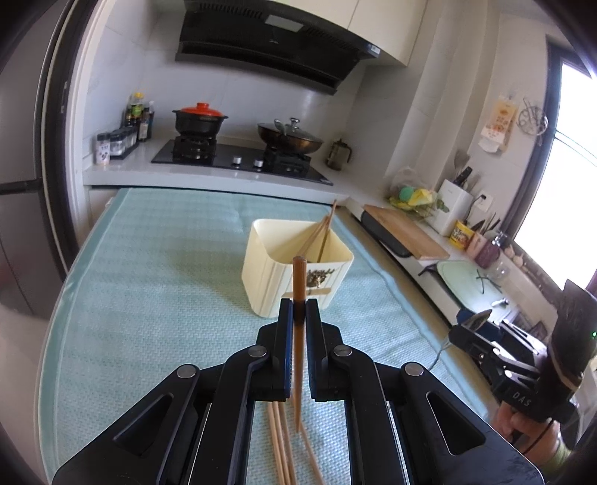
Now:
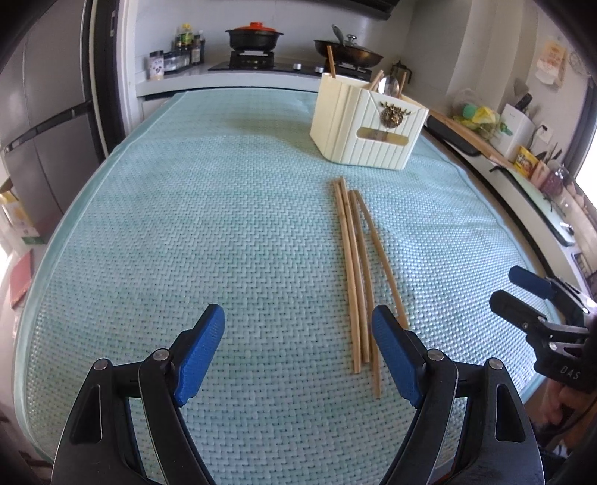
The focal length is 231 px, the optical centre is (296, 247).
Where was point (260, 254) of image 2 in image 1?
hidden
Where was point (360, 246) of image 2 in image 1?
[282, 410]
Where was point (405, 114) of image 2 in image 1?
[328, 273]
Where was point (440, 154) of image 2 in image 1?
[371, 261]
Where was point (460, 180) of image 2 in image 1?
[387, 292]
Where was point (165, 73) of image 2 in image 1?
[111, 158]
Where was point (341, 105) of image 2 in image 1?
[267, 275]
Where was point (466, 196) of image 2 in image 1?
[390, 314]
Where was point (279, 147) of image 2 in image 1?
[214, 302]
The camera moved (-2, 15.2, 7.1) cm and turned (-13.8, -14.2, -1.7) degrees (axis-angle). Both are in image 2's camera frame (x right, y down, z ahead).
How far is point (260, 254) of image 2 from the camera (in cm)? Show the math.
Same point in image 1: hidden, so can't triangulate
Estimated depth ≈ 20.0 cm
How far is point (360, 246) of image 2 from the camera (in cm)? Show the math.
Same point in image 1: (282, 410)
Lens distortion: too large to triangulate
Estimated depth ≈ 21.9 cm
